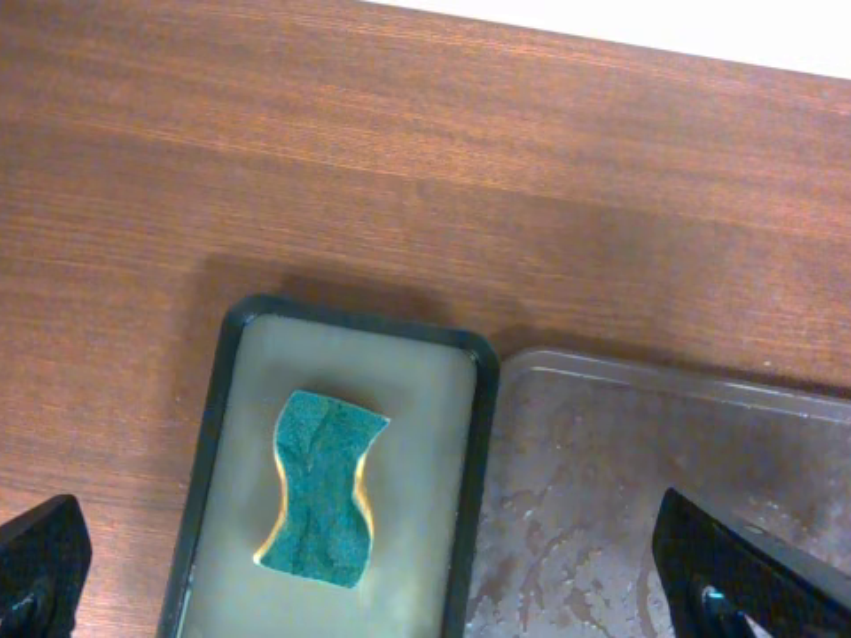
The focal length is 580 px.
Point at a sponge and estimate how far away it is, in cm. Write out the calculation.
Position in the image: (316, 546)
Endpoints: (308, 579), (338, 399)
Apparent span = √((338 - 308)² + (579 - 399)²) = 182 px
Physical span ≈ 11.6 cm
Depth = focal length × physical span / apparent span = 580 × 11.6 / 182 = 37.0 cm
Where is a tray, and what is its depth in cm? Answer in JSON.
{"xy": [616, 431], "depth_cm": 42.6}
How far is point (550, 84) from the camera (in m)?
0.484
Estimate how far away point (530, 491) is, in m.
0.414
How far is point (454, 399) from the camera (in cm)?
42.0
